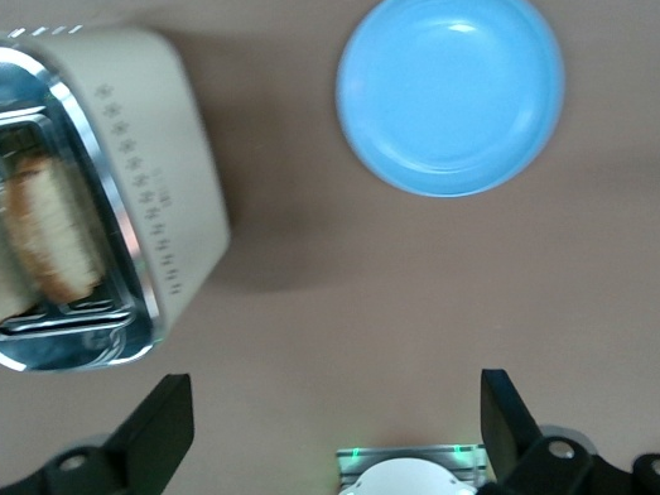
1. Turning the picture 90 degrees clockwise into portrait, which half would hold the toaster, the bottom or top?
top
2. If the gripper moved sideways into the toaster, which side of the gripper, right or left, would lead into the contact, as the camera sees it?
left
